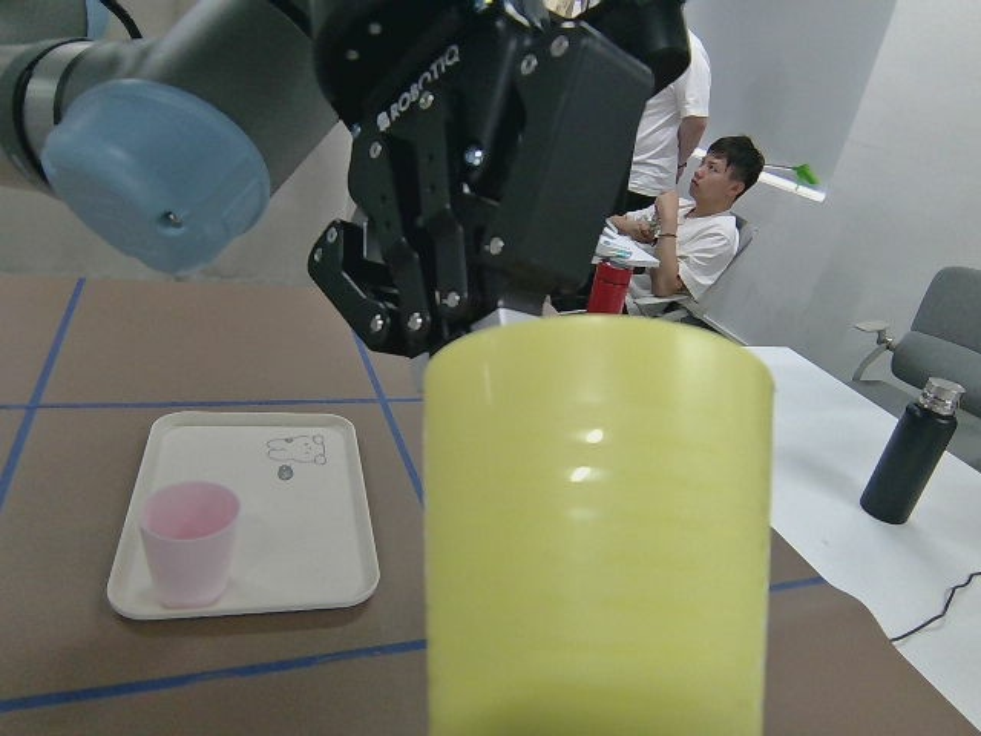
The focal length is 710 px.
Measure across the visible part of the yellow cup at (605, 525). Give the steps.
True span ≈ 7.1 cm
Edge pixels: (426, 525), (767, 525)
Span in pixels = 767 - 426 = 341 px
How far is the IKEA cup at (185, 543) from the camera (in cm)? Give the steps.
True span ≈ 10.2 cm
Edge pixels: (175, 608), (195, 482)
Span in pixels = √((195 - 175)² + (608 - 482)²) = 128 px
Distance = focal length × true span / span in pixels = 710 × 10.2 / 128 = 56.6 cm
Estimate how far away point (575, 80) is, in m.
0.179
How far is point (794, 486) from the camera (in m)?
1.130
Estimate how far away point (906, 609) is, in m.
0.907
